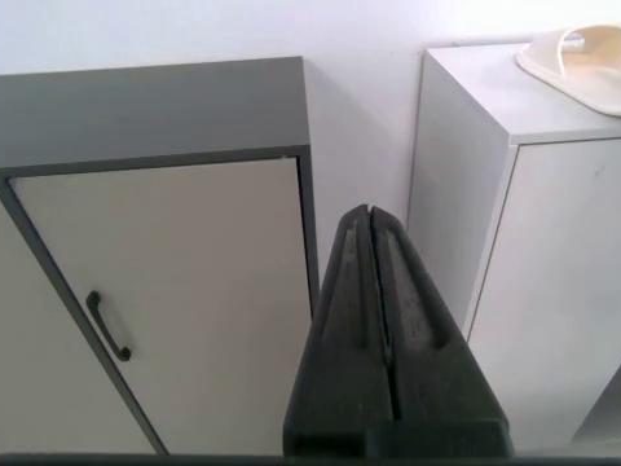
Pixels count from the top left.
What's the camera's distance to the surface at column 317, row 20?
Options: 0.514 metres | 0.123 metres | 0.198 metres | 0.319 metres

0.514 metres

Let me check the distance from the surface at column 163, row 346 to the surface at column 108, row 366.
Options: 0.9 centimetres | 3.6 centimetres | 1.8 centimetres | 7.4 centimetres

7.4 centimetres

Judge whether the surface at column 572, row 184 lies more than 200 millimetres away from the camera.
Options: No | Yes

Yes

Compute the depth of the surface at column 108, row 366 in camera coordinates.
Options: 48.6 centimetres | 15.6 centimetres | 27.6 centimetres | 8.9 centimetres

48.6 centimetres

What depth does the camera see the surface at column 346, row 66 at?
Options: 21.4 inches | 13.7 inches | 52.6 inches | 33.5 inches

21.4 inches

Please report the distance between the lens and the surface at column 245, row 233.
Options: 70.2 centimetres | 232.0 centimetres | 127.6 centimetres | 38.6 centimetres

38.6 centimetres

